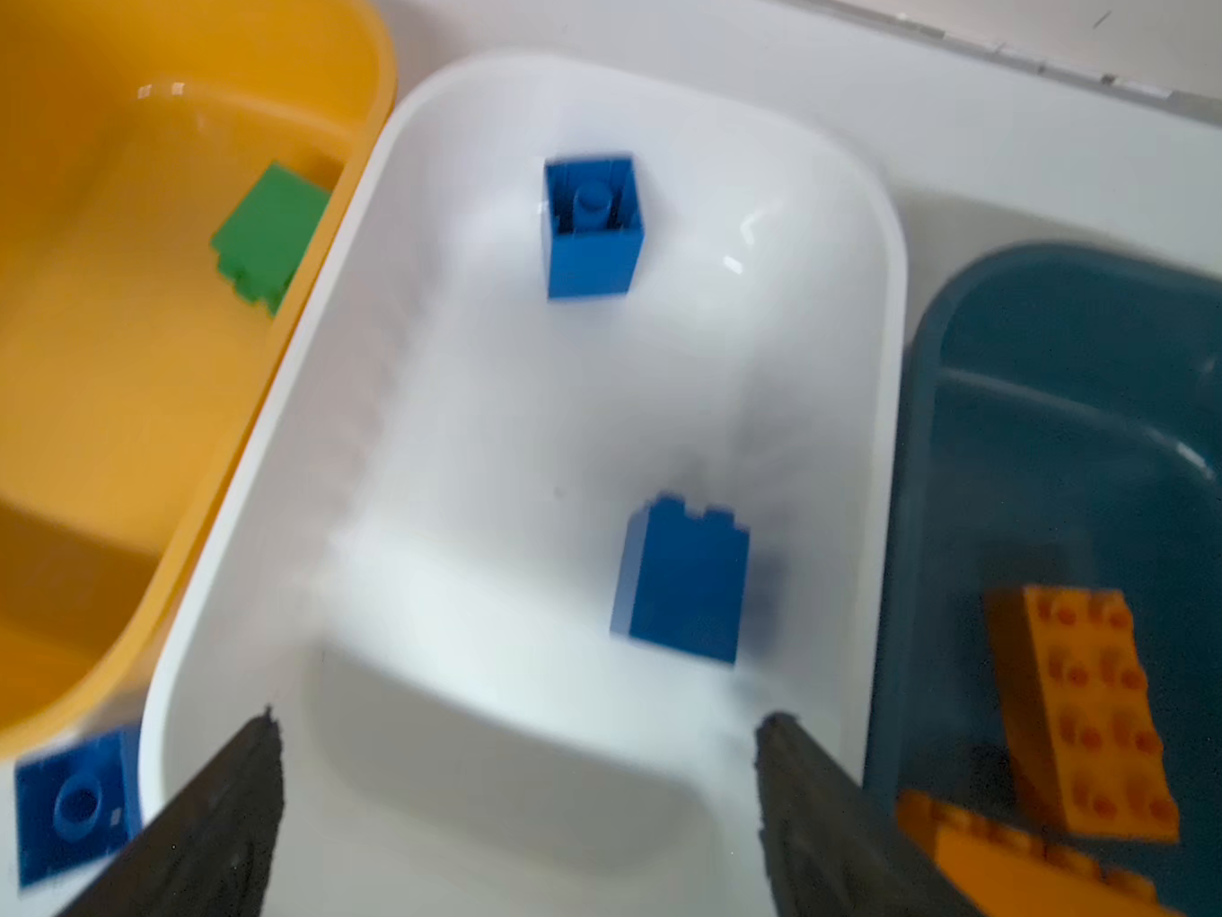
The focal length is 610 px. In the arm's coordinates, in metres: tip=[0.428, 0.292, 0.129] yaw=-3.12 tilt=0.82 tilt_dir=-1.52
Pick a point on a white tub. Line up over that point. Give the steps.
White tub: pixel (521, 791)
Spot straight below the gripper: (525, 688)
Gap right in the picture ~ -0.002 m
Gap up in the picture ~ -0.028 m
Picture right, in the arm's axes = (cos(yaw), sin(yaw)) = (cos(-3.12), sin(-3.12)) = (-1.000, -0.022)
Picture up, in the arm's axes = (-sin(yaw), cos(yaw)) = (0.022, -1.000)
Move = gap right * picture right + gap up * picture up = -0.002 * (-1.000, -0.022) + (-0.028) * (0.022, -1.000) = (0.001, 0.028) m
Target = tip + move = (0.428, 0.292) + (0.001, 0.028) = (0.429, 0.320) m
Distance to move = sqrt(0.001**2 + 0.028**2) = 0.028 m
Already lined up (within 0.02 m)? 0.028 >= 0.02, so no
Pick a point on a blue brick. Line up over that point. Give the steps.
Blue brick: pixel (682, 562)
Spot straight below the gripper: (525, 688)
Gap right in the picture ~ 0.048 m
Gap up in the picture ~ 0.034 m
Picture right, in the arm's axes = (cos(yaw), sin(yaw)) = (cos(-3.12), sin(-3.12)) = (-1.000, -0.022)
Picture up, in the arm's axes = (-sin(yaw), cos(yaw)) = (0.022, -1.000)
Move = gap right * picture right + gap up * picture up = 0.048 * (-1.000, -0.022) + 0.034 * (0.022, -1.000) = (-0.047, -0.035) m
Target = tip + move = (0.428, 0.292) + (-0.047, -0.035) = (0.381, 0.257) m
Distance to move = sqrt((-0.047)**2 + (-0.035)**2) = 0.059 m
Already lined up (within 0.02 m)? 0.059 >= 0.02, so no
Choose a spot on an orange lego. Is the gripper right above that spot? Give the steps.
Orange lego: pixel (1072, 679)
Spot straight below the gripper: (525, 688)
Gap right in the picture ~ 0.164 m
Gap up in the picture ~ 0.002 m
Picture right, in the arm's axes = (cos(yaw), sin(yaw)) = (cos(-3.12), sin(-3.12)) = (-1.000, -0.022)
Picture up, in the arm's axes = (-sin(yaw), cos(yaw)) = (0.022, -1.000)
Move = gap right * picture right + gap up * picture up = 0.164 * (-1.000, -0.022) + 0.002 * (0.022, -1.000) = (-0.164, -0.006) m
Target = tip + move = (0.428, 0.292) + (-0.164, -0.006) = (0.264, 0.286) m
Distance to move = sqrt((-0.164)**2 + (-0.006)**2) = 0.164 m
Lined up (within 0.02 m)? 0.164 >= 0.02, so no
